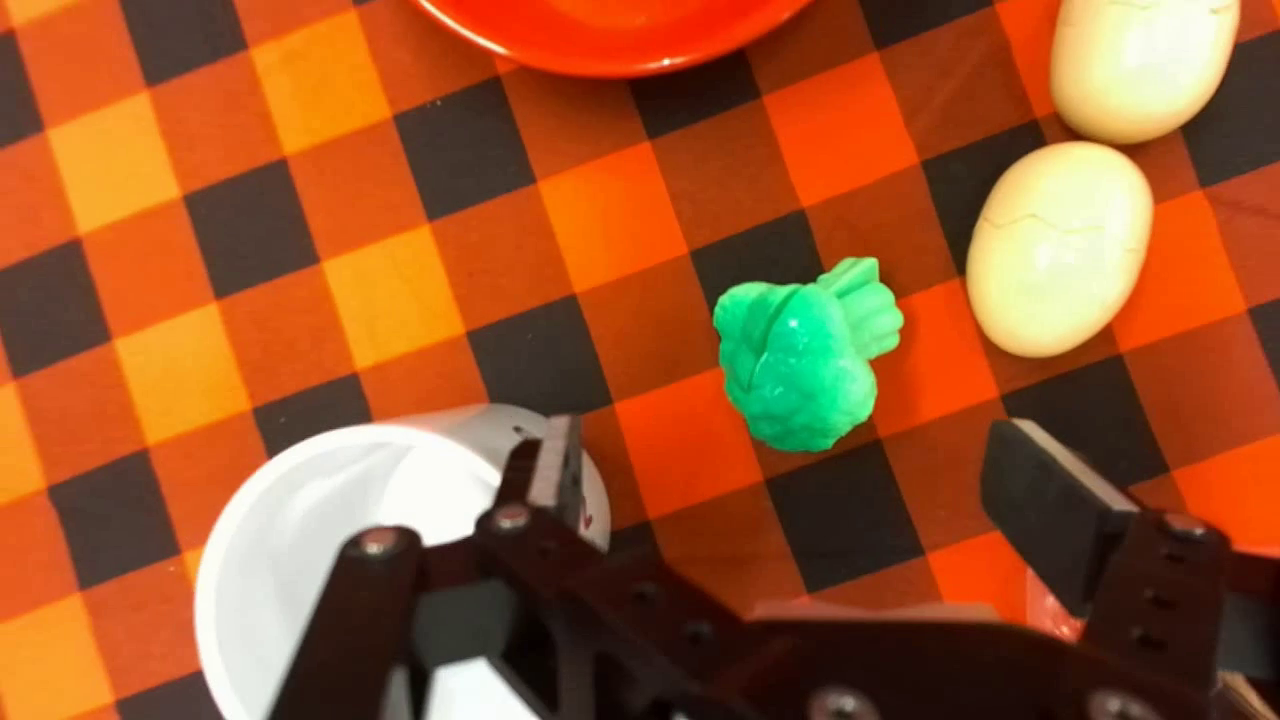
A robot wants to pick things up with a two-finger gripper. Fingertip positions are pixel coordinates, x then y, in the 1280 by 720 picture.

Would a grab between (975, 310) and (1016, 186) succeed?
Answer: No

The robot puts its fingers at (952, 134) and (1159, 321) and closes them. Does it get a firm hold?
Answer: Yes

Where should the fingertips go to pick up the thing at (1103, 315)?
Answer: [[981, 390], [1086, 127]]

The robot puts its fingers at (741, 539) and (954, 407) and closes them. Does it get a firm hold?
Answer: No

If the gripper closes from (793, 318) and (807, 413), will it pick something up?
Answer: No

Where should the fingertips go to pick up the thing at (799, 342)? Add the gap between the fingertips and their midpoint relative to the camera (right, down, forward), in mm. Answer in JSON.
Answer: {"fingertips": [[695, 411], [868, 316]], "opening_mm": 58, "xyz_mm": [41, 1, 219]}

